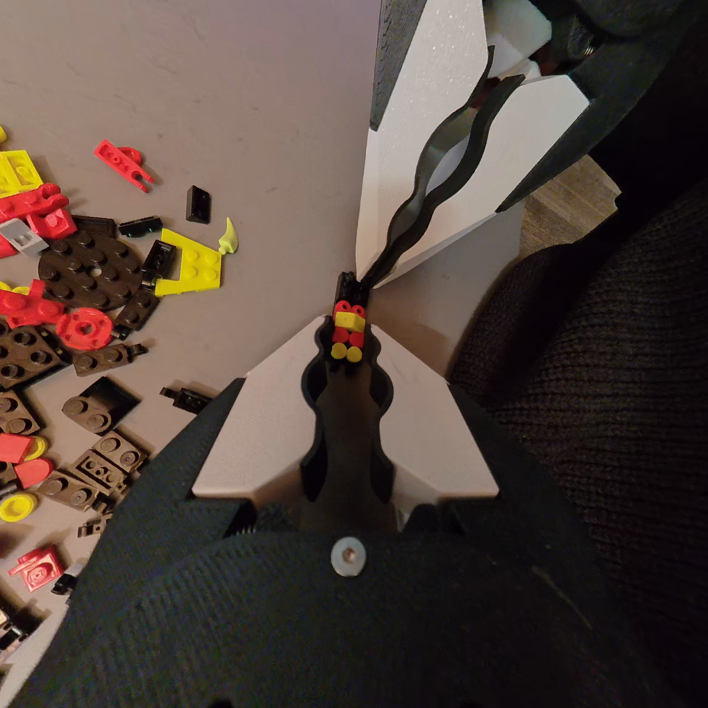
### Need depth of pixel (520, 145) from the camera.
Approximately 10.8 centimeters.

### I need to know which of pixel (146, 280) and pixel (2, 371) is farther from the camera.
Pixel (146, 280).

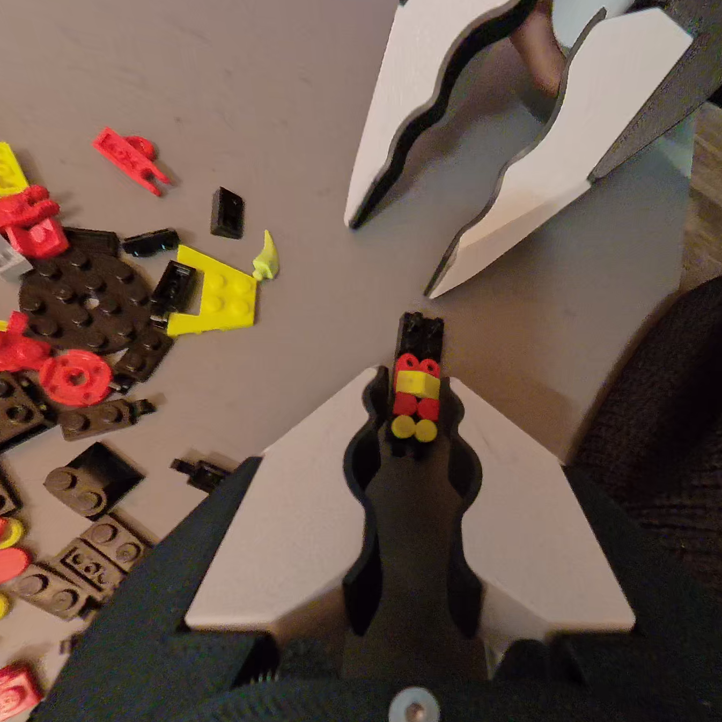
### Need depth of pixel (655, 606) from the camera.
Approximately 5.6 centimeters.

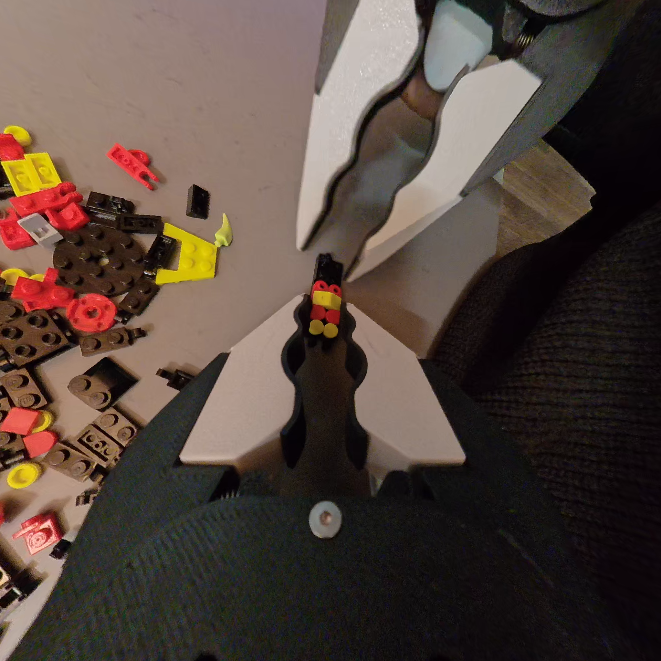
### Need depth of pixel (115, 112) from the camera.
Approximately 13.9 centimeters.

